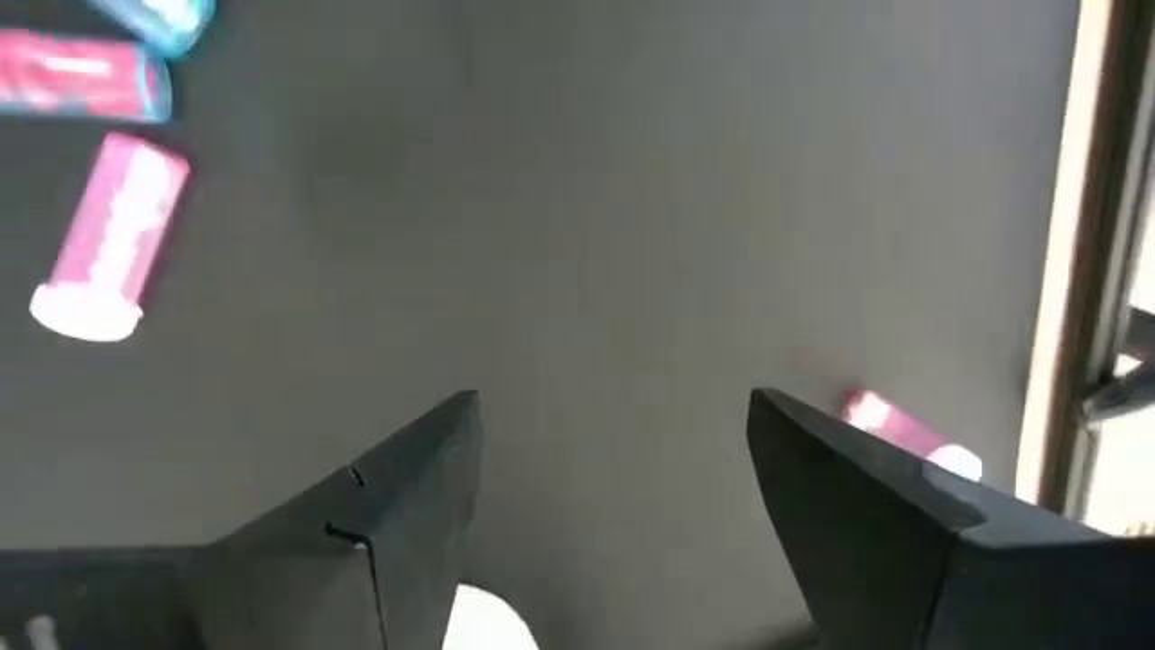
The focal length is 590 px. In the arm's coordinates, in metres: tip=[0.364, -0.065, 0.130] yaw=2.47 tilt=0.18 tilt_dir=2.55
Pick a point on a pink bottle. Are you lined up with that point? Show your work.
Pink bottle: at (85, 304)
Where the gripper would land: (540, 248)
Gap right in the image: about -0.157 m
Gap up in the image: about -0.008 m
Image right, in the arm's axes = (cos(yaw), sin(yaw)) = (cos(2.47), sin(2.47)) = (-0.783, 0.622)
Image up, in the arm's axes = (-sin(yaw), cos(yaw)) = (-0.622, -0.783)
Move = gap right * image right + gap up * image up = -0.157 * (-0.783, 0.622) + (-0.008) * (-0.622, -0.783) = (0.128, -0.091) m
New position = tip + move = (0.364, -0.065) + (0.128, -0.091) = (0.492, -0.156) m
Distance to move = sqrt(0.128^2 + (-0.091)^2) = 0.157 m
Lined up (within 0.02 m)? 0.157 >= 0.02, so no
